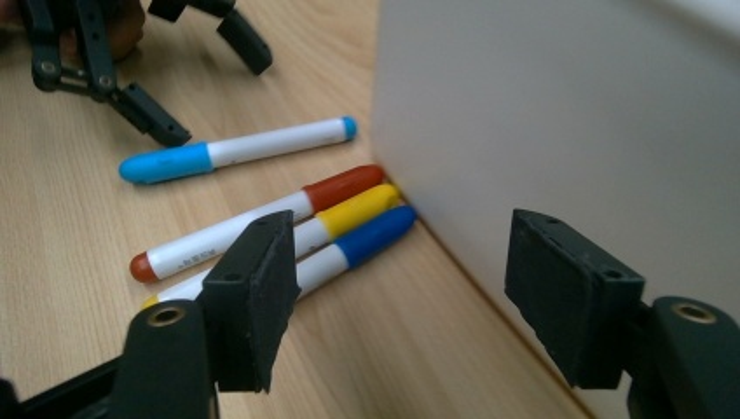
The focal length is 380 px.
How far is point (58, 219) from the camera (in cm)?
19.7
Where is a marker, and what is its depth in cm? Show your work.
Position in the image: (163, 164)
Opposite edges: (119, 173), (356, 128)
Apparent size = sqrt((356 - 119)**2 + (173 - 128)**2) = 241 px
True size ~ 13.4 cm
Depth = focal length * true size / apparent size = 380 * 13.4 / 241 = 21.1 cm
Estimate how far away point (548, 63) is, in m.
0.099
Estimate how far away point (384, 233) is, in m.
0.193
